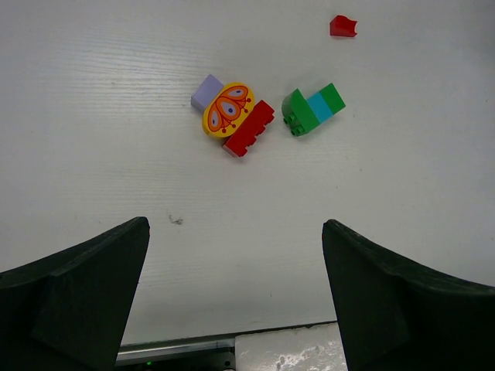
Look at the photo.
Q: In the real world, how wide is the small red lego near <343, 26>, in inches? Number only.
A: 1.2
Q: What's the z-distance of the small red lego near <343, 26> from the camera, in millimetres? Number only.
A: 354
